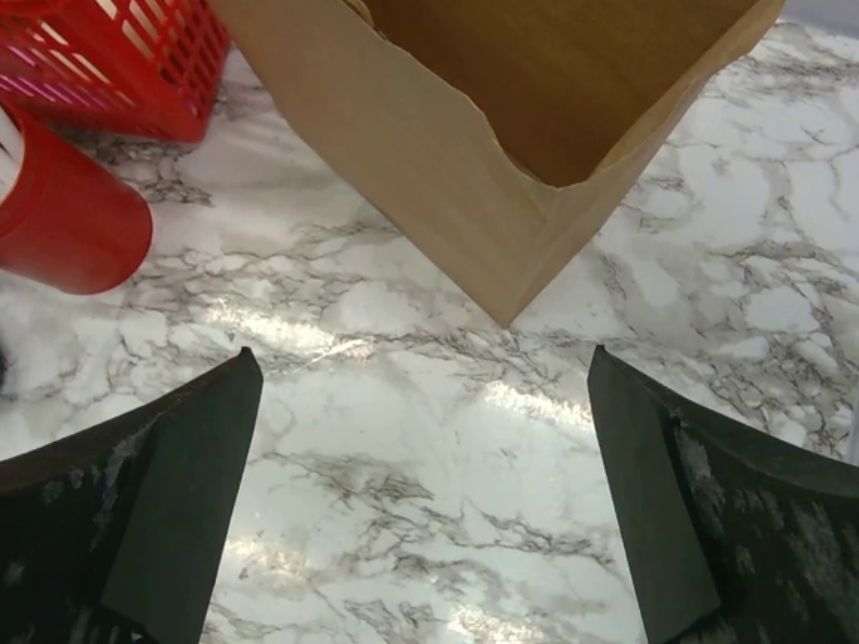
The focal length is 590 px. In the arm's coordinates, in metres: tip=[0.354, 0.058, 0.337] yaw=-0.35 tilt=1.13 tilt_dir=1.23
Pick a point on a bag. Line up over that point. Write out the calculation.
Bag: at (493, 79)
Spot straight below the gripper: (448, 419)
Gap right in the picture ≈ 0.038 m
Gap up in the picture ≈ 0.237 m
Picture right, in the arm's axes = (cos(yaw), sin(yaw)) = (cos(-0.35), sin(-0.35)) = (0.939, -0.343)
Picture up, in the arm's axes = (-sin(yaw), cos(yaw)) = (0.343, 0.939)
Move = gap right × picture right + gap up × picture up = 0.038 × (0.939, -0.343) + 0.237 × (0.343, 0.939) = (0.117, 0.210) m
New position = tip + move = (0.354, 0.058) + (0.117, 0.210) = (0.471, 0.268) m
Length of the move = √(0.117² + 0.210²) = 0.240 m
Lined up to begin with (within 0.02 m)? 0.240 ≥ 0.02, so no
